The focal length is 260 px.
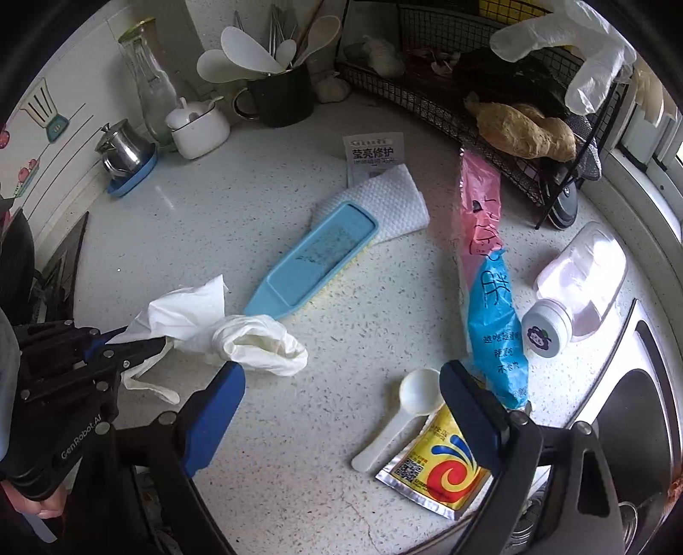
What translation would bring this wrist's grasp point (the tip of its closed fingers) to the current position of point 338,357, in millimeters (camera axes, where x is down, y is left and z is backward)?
(9, 4, -43)

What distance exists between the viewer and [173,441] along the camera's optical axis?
0.179 feet

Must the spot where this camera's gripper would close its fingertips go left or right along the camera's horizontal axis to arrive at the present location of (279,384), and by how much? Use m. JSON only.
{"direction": "left", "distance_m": 0.045}

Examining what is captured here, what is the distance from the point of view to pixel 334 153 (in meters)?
0.26

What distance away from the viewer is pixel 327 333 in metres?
0.18

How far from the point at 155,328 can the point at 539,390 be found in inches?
10.03

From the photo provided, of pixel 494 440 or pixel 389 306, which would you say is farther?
pixel 389 306

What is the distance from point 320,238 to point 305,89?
25.5cm

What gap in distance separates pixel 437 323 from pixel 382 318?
0.130 ft

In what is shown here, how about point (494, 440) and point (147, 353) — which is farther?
point (147, 353)

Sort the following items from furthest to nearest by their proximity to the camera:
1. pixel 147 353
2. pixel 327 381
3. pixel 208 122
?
pixel 208 122, pixel 327 381, pixel 147 353

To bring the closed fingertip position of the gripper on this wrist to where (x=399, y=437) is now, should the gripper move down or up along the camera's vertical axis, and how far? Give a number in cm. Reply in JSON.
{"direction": "down", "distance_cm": 5.8}

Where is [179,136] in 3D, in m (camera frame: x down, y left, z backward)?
(-0.211, 0.225, -0.259)

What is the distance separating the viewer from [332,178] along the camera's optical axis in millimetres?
246

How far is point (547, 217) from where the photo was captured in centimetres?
20.0

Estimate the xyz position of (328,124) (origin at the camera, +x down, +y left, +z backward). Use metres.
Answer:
(-0.218, 0.020, -0.295)

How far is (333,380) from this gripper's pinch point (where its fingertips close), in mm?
45

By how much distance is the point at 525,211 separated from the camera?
0.21 metres

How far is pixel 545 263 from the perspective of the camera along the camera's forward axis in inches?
7.14

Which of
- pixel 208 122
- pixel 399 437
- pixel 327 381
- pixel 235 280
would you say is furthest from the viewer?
pixel 208 122

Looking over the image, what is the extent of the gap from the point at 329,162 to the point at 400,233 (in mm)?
128

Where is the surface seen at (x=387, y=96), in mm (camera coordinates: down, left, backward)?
(-257, -59, -273)

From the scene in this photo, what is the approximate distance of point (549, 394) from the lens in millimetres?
138

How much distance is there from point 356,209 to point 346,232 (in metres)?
0.02

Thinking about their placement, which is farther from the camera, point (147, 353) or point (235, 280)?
point (235, 280)

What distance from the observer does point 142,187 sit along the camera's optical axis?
1.022 ft

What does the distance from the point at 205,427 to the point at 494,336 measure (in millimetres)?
156
